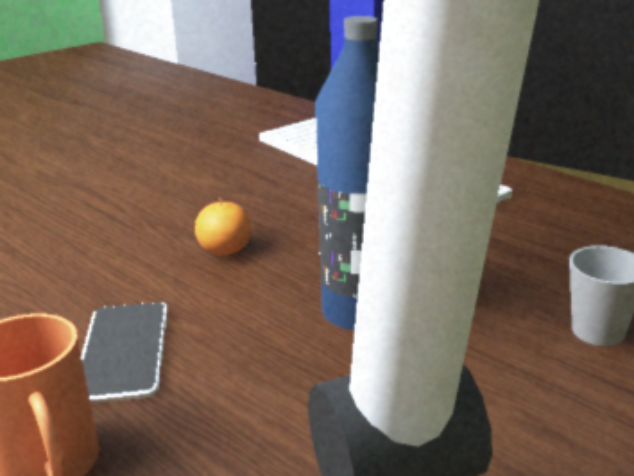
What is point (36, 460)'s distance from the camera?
23.82 inches

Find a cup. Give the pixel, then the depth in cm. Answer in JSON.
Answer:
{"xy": [604, 299], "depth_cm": 72.7}

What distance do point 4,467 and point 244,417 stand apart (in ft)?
0.62

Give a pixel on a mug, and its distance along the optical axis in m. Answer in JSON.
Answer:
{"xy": [25, 401], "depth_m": 0.580}

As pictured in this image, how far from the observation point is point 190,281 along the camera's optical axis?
2.968ft

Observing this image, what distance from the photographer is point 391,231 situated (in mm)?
374

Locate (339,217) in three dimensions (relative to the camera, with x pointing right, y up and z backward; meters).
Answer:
(0.022, 0.020, -0.750)

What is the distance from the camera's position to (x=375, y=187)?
1.227ft

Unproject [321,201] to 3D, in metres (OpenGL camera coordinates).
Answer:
(0.005, 0.037, -0.764)

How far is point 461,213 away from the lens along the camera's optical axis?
358mm

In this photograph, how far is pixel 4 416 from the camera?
1.910ft

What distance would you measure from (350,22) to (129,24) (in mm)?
1428

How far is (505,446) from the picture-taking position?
0.64 m

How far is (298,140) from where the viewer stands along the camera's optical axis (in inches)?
49.81

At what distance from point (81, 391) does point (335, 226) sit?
275 millimetres

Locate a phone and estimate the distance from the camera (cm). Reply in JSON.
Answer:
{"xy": [124, 351], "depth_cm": 77.4}

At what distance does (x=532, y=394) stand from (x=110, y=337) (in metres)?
0.42
